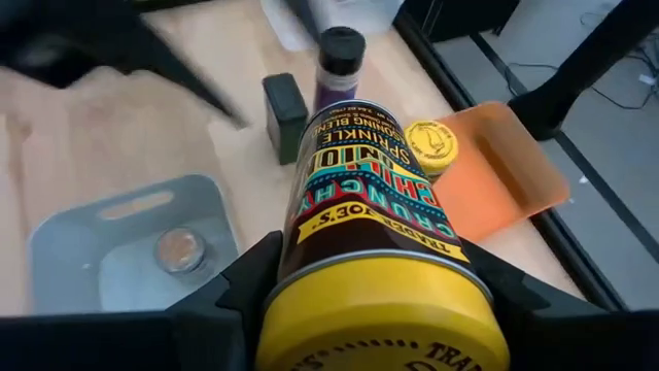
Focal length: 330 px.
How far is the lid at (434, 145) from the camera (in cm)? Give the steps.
True size ≈ 4.5 cm
Edge pixels: (420, 122), (447, 166)
Apparent size = √((447 - 420)² + (166 - 122)²) = 52 px
Depth = focal length × true size / apparent size = 330 × 4.5 / 52 = 28.6 cm
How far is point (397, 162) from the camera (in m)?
0.10
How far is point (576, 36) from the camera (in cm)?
189.9
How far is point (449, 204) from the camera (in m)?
0.37
